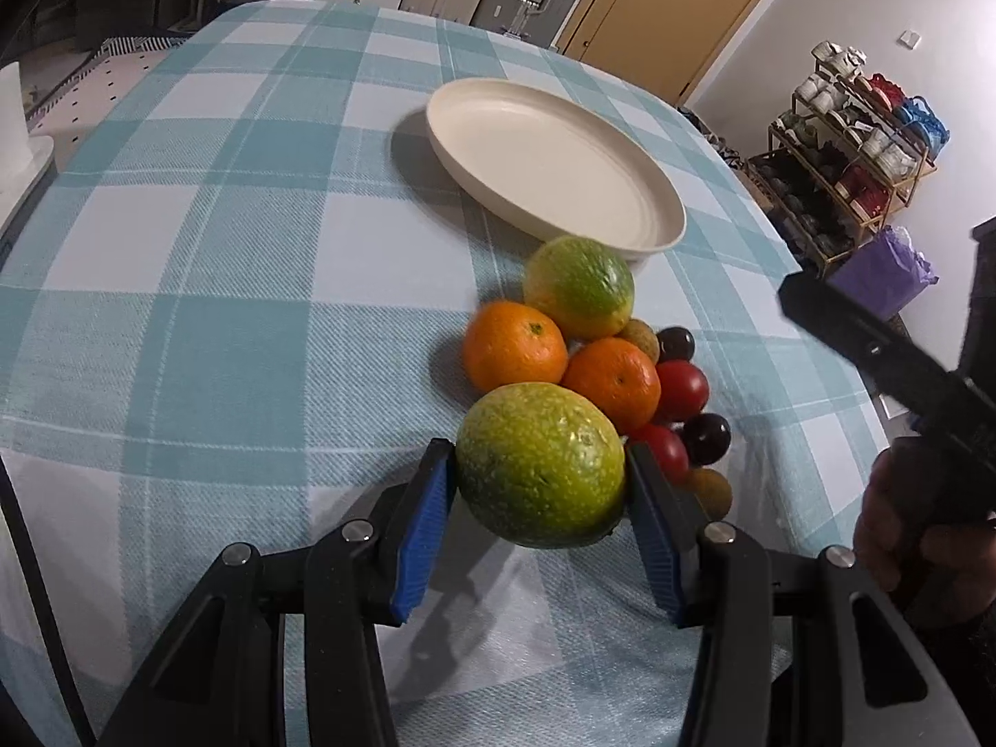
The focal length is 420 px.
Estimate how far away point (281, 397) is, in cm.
14.6
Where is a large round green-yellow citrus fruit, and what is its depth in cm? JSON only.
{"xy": [542, 463], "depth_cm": 9.9}
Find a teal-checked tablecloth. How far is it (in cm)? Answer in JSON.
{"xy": [207, 295], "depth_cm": 15.0}
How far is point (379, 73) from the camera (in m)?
0.32
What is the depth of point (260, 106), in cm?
23.2
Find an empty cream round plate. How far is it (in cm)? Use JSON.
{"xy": [551, 164], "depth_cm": 33.0}
